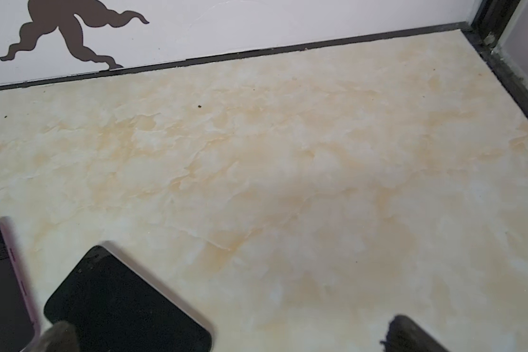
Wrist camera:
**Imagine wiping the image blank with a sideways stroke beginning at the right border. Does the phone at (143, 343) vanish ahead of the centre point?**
no

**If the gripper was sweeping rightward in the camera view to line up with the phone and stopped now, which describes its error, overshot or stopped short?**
overshot

